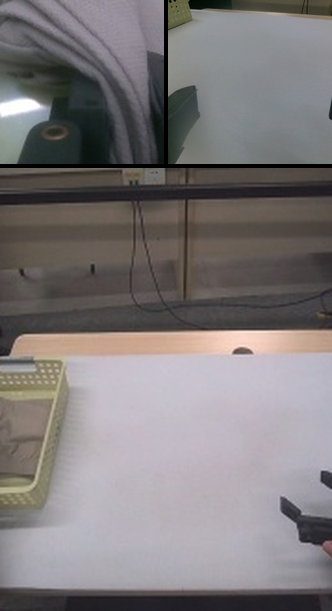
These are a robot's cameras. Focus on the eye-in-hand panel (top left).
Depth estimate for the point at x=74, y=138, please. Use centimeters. roughly 7.0 cm
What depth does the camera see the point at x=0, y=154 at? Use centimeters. roughly 13.7 cm
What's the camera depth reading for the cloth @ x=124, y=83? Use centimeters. roughly 8.3 cm
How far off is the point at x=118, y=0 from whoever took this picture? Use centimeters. roughly 9.2 cm
